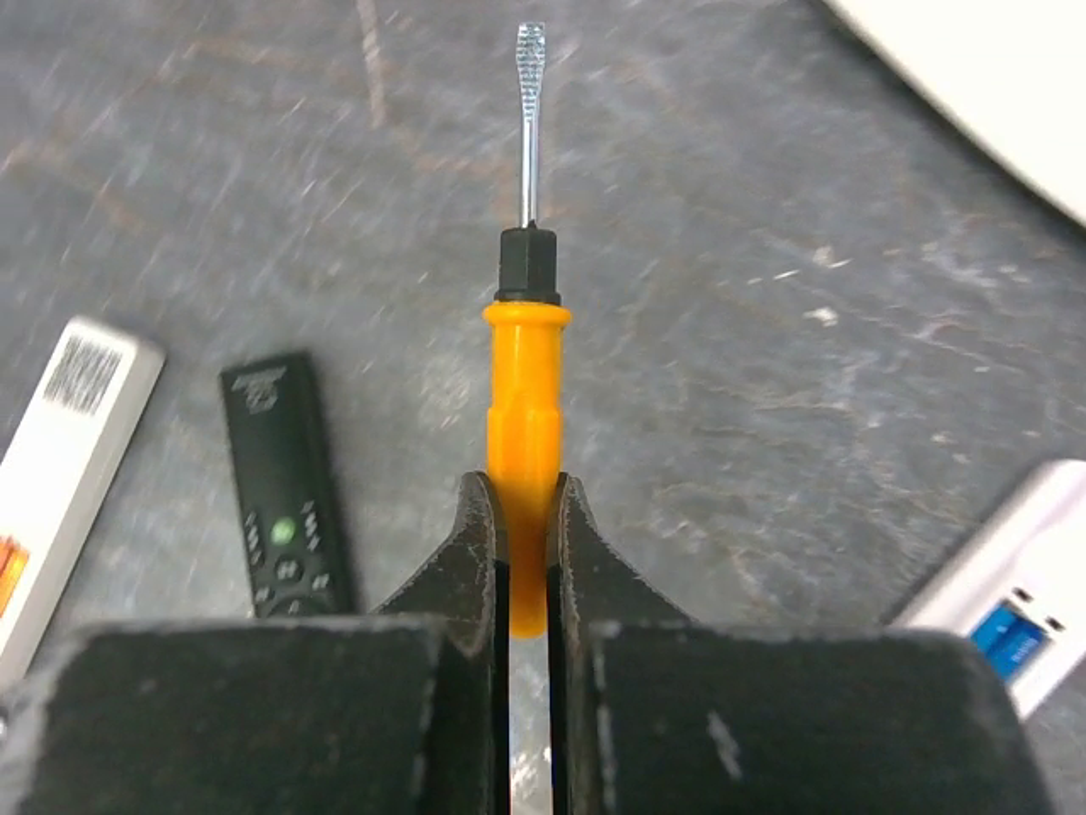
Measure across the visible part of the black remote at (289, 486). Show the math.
Physical size ≈ 3.7 cm
Endpoints: (238, 494), (331, 481)
Size in pixels = √((331 - 238)² + (494 - 481)²) = 94 px
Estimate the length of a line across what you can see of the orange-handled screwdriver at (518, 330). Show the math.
Physical size ≈ 1.4 cm
Endpoints: (492, 330), (560, 330)
Size in pixels = 560 - 492 = 68 px
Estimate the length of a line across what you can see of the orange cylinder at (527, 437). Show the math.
Physical size ≈ 7.0 cm
Endpoints: (527, 303), (527, 635)
Size in pixels = 635 - 303 = 332 px
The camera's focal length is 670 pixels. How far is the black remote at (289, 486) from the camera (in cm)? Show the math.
Distance = focal length · physical size / size in pixels = 670 · 3.7 / 94 = 26.4 cm
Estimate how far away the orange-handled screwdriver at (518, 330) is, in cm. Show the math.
Distance = focal length · physical size / size in pixels = 670 · 1.4 / 68 = 13.8 cm
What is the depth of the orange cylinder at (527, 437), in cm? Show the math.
Distance = focal length · physical size / size in pixels = 670 · 7.0 / 332 = 14.1 cm
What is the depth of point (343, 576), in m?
0.260
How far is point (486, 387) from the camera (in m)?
0.275
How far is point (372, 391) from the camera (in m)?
0.278
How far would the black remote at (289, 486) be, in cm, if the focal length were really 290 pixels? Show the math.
Distance = focal length · physical size / size in pixels = 290 · 3.7 / 94 = 11.4 cm
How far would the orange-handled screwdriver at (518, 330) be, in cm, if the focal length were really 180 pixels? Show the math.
Distance = focal length · physical size / size in pixels = 180 · 1.4 / 68 = 3.7 cm
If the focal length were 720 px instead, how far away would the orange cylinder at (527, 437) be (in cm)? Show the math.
Distance = focal length · physical size / size in pixels = 720 · 7.0 / 332 = 15.2 cm
